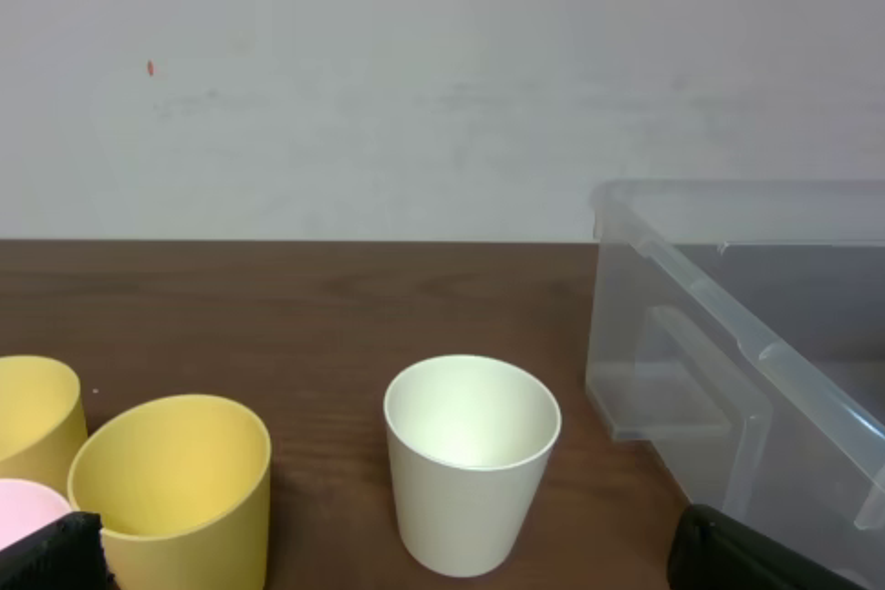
To grasp the container near [770, 282], the jaws have to slide right.
The camera is separated from the container near [770, 282] by 38 centimetres.
